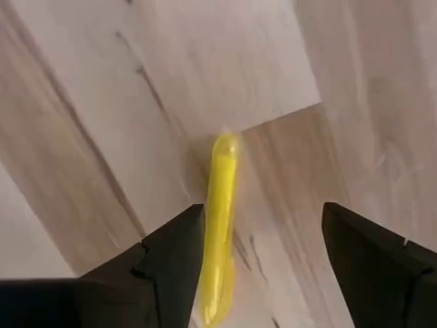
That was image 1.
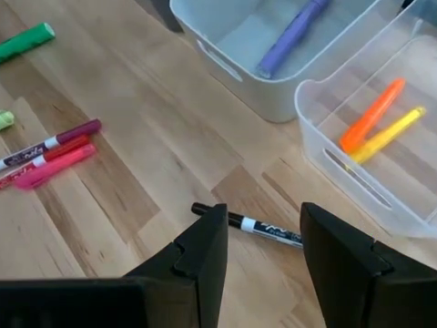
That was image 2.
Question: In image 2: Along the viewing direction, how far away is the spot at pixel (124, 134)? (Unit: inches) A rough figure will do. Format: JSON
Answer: {"result_in": 12}

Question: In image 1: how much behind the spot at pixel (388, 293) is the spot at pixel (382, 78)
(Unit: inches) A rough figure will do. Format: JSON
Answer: {"result_in": 2}

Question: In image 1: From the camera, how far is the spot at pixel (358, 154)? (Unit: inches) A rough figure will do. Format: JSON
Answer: {"result_in": 5}

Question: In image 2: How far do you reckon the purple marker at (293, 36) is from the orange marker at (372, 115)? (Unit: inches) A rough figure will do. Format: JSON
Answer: {"result_in": 5}

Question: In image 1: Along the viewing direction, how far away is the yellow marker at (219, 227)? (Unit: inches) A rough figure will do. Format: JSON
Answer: {"result_in": 5}

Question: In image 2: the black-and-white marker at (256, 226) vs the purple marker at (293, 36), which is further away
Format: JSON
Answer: {"result": "purple marker"}

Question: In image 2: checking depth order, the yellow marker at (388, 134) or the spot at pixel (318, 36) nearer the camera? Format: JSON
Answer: {"result": "yellow marker at (388, 134)"}

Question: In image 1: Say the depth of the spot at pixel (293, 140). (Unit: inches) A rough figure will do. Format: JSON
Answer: {"result_in": 5}

